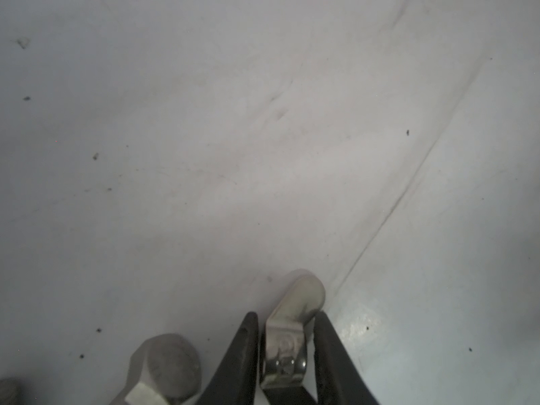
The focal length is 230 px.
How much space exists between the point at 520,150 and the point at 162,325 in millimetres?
186

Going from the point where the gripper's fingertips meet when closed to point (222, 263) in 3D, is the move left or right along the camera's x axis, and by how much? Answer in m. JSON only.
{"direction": "left", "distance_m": 0.027}

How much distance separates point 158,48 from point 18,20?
2.19 inches

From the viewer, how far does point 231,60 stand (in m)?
0.10

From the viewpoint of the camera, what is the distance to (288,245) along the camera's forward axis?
0.332 ft

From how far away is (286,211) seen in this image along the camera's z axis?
101 mm

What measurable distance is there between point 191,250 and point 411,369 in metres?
0.11

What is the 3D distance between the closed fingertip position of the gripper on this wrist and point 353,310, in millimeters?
32

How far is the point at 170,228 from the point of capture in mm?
100

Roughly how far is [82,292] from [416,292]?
14.4 cm

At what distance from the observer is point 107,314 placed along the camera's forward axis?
9.9 centimetres

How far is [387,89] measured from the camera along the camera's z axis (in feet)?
0.34

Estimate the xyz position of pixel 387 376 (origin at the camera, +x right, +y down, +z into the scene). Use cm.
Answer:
(5.4, 7.4, 10.1)

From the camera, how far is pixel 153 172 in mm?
100

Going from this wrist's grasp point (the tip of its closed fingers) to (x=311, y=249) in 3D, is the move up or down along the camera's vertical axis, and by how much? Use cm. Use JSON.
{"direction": "up", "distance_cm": 2.9}

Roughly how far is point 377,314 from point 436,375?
0.04 metres

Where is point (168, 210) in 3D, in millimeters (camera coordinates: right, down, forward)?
(-42, 3, 100)

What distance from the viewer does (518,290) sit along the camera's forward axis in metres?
0.10

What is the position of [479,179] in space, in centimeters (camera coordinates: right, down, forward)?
(10.3, -1.1, 10.4)

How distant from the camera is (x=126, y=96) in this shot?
0.331 feet

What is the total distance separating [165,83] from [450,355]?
0.569ft

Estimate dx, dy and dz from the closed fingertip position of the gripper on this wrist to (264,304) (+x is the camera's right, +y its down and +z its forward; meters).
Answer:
(-0.009, -0.007, 0.006)
